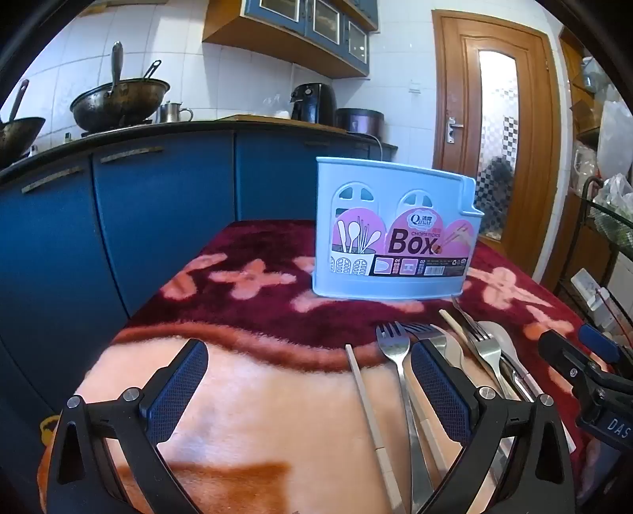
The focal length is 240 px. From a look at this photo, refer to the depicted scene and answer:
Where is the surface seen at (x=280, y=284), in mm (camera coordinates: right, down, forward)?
(-35, 16, 274)

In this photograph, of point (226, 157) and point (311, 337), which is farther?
point (226, 157)

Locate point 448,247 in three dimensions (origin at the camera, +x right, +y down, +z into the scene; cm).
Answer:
(14.7, -2.5, 23.2)

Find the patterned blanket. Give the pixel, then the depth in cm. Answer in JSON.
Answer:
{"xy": [245, 395], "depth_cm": 13.4}

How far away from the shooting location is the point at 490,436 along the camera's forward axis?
41 mm

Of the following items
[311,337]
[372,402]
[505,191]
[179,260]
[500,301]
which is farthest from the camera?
[505,191]

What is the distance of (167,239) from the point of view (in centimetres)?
51.6

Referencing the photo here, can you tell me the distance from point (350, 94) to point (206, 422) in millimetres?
1944

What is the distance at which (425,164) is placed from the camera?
53.63 inches

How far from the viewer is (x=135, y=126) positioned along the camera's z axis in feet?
1.141

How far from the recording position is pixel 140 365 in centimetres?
13.8

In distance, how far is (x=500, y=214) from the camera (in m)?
1.179

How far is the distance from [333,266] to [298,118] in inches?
43.85

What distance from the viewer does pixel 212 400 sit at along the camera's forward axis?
0.416ft

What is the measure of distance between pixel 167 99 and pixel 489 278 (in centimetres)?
121.8

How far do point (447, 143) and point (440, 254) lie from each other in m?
1.436

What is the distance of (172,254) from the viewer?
540 millimetres

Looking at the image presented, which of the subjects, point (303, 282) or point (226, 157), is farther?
point (226, 157)

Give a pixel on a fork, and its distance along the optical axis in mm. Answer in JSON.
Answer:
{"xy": [394, 348], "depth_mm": 167}
